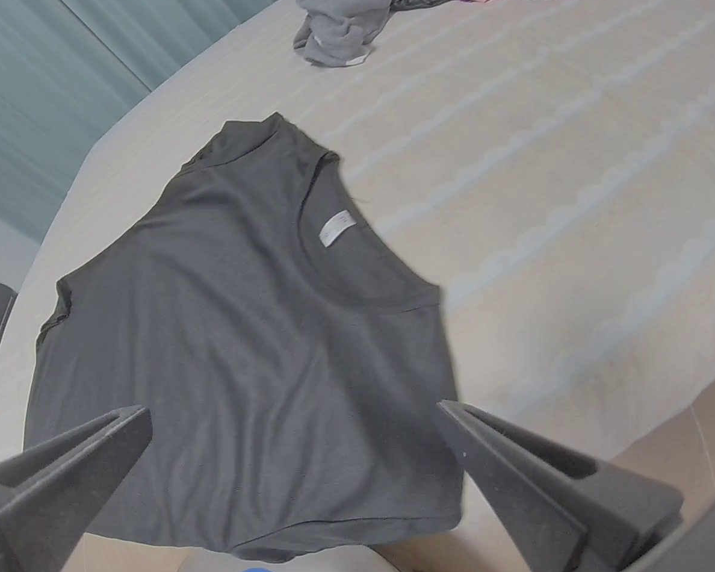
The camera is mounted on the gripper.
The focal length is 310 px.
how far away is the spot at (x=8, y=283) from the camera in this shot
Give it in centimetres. 132
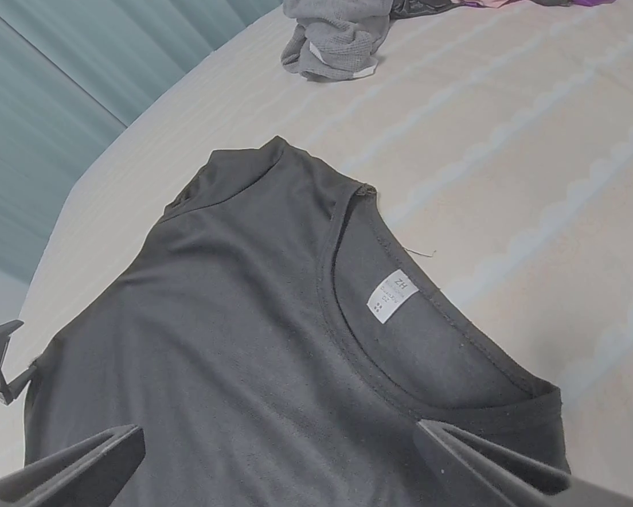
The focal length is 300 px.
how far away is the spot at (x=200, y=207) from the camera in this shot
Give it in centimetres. 32
